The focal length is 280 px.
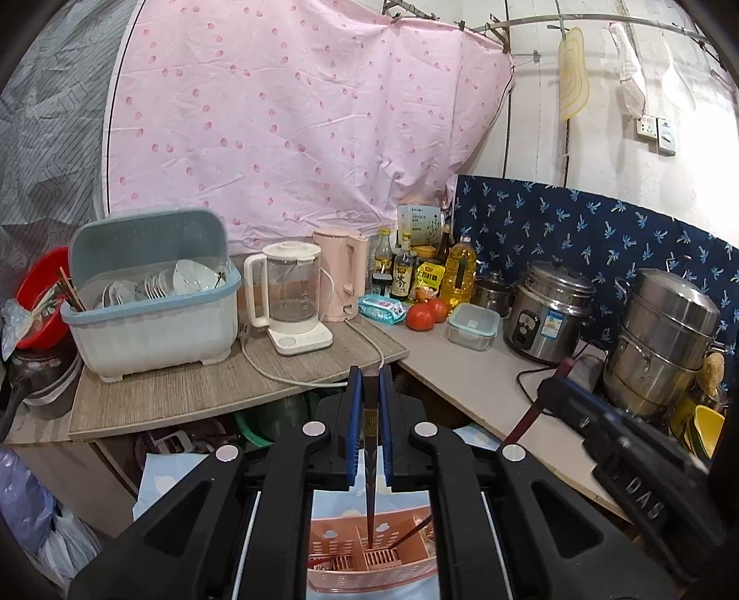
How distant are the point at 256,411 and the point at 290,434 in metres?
0.77

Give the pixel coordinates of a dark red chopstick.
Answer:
(527, 420)

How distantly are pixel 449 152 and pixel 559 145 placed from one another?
18.50 inches

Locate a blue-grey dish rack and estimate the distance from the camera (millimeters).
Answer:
(148, 314), 397 millimeters

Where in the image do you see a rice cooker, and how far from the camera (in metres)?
(550, 314), 0.653 metres

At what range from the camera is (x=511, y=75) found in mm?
847

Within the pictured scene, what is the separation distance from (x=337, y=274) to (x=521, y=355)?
58.1 centimetres

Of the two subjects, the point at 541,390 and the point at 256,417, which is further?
the point at 256,417

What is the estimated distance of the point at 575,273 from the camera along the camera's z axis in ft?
2.26

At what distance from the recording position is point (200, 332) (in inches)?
19.04

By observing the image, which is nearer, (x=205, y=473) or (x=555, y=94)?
(x=205, y=473)

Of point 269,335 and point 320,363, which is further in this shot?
point 269,335

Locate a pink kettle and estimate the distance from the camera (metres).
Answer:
[342,277], 0.747 metres

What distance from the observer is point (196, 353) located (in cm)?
50.3

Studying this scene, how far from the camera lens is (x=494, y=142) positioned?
1.05 meters

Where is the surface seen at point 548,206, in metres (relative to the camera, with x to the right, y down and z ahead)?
(0.645, -0.340, 0.843)

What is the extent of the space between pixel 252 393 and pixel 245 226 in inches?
18.19

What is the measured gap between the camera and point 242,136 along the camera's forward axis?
605 mm

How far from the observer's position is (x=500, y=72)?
32.93 inches

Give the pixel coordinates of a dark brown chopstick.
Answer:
(371, 485)

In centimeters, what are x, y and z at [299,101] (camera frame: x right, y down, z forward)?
(-20.0, -56.5, 64.8)

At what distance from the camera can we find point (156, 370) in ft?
1.55

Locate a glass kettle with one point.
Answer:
(291, 300)
